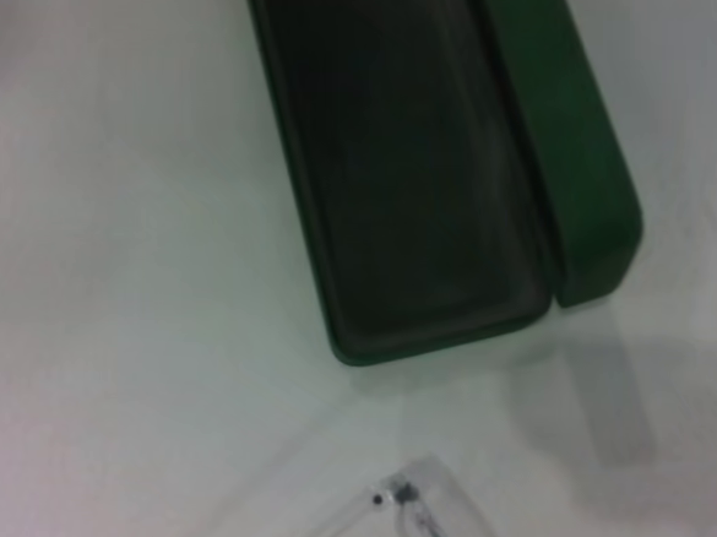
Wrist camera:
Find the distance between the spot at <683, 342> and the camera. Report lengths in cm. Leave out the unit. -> 22.7
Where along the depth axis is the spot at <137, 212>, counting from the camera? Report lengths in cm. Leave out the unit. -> 22.8
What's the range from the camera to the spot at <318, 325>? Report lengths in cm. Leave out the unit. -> 22.0
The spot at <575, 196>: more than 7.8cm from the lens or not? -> Yes
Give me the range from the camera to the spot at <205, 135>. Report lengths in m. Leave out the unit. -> 0.237
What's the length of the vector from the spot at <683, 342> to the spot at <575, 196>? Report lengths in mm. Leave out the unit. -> 97
